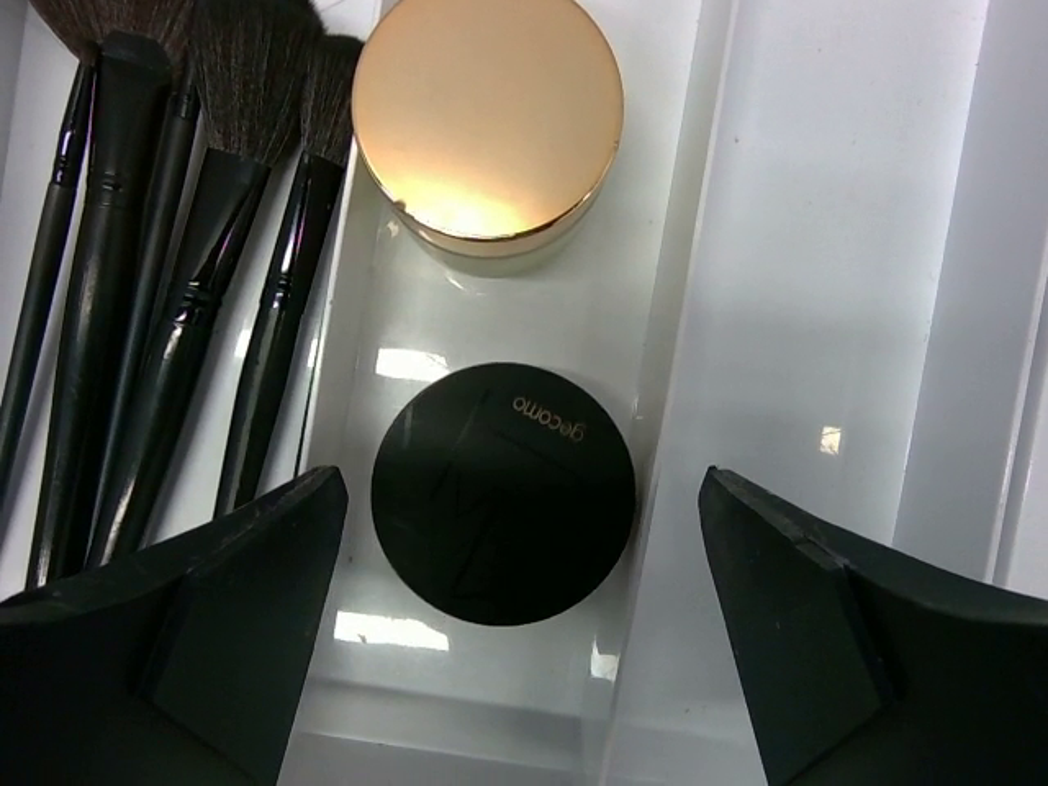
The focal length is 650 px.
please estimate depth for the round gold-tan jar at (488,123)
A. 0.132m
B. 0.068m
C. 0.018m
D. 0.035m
A. 0.132m
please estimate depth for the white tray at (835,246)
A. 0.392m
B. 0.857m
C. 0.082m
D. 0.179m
D. 0.179m
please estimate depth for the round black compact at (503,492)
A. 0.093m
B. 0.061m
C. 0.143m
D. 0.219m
C. 0.143m
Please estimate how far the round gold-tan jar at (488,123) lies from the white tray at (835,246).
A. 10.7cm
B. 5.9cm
A. 10.7cm
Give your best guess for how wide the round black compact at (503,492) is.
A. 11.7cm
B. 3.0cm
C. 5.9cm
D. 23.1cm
C. 5.9cm
